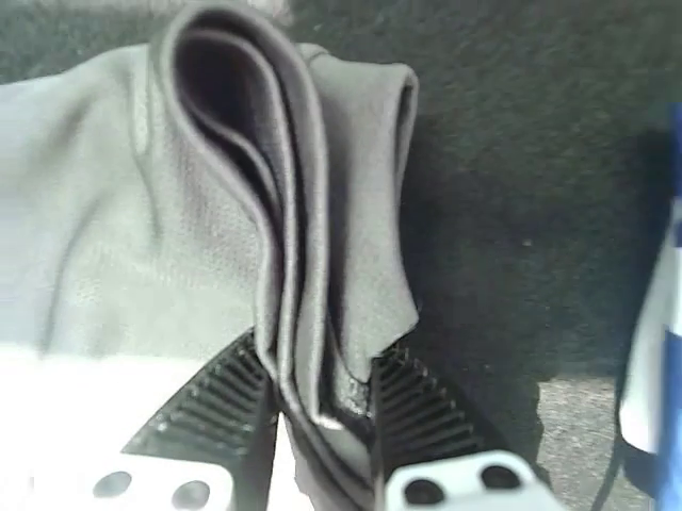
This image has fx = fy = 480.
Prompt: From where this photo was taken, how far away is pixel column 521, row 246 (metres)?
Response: 0.148m

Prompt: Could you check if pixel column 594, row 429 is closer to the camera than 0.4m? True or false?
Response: true

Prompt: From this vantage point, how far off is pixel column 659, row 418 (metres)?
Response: 0.145m

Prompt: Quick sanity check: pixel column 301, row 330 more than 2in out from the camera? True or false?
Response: true

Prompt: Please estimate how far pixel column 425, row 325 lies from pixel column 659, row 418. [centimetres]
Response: 7.4cm

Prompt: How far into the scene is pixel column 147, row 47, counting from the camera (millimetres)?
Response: 128mm

